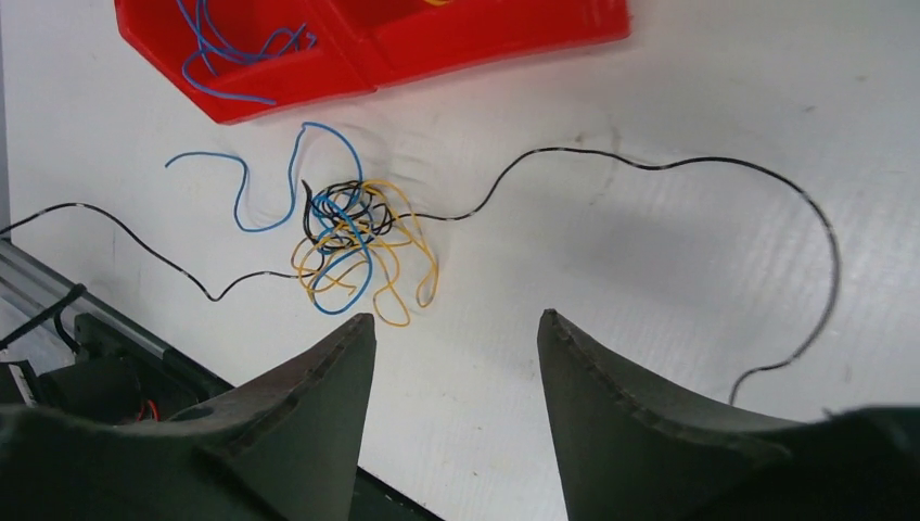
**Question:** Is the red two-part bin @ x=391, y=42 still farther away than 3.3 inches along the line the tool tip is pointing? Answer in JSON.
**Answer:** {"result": true}

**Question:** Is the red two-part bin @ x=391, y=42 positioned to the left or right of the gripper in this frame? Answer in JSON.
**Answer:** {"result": "left"}

